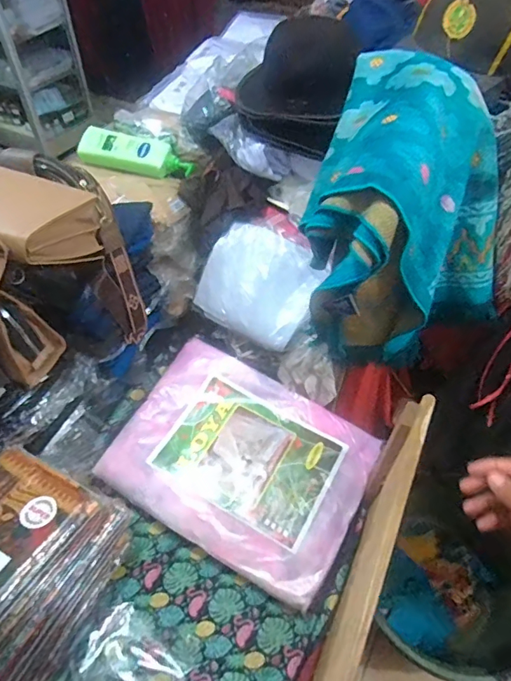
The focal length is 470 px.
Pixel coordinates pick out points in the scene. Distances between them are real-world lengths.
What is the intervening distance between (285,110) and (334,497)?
0.672m

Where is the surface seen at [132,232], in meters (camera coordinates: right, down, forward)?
(-0.221, -0.193, 0.848)

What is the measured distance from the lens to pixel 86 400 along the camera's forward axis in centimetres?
85.2

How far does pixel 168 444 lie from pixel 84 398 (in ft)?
0.559

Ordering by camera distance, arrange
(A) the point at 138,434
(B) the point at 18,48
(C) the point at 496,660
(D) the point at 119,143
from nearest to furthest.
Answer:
1. (A) the point at 138,434
2. (D) the point at 119,143
3. (C) the point at 496,660
4. (B) the point at 18,48

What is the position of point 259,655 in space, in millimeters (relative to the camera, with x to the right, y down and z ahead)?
(6, 472, 707)

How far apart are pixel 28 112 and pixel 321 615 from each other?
269.6cm

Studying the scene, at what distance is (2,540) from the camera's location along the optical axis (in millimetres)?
615

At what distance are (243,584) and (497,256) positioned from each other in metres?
0.660

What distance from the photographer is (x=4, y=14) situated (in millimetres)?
2177

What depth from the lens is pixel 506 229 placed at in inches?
27.91

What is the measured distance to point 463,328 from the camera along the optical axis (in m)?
0.847

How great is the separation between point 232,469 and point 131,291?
351 mm

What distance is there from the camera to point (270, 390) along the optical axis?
0.921 meters

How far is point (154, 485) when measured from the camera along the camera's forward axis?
79.6 centimetres

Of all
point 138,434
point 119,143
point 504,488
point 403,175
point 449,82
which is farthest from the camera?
point 119,143

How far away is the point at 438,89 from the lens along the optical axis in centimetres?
61.1

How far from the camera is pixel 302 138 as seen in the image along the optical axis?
0.834 m

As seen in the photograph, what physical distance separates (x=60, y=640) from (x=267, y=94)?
3.081 ft

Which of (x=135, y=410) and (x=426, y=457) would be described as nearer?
(x=135, y=410)

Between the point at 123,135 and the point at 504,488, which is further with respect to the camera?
the point at 123,135

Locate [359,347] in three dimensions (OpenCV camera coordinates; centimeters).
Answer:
(16.1, 1.0, 73.2)

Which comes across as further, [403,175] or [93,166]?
[93,166]
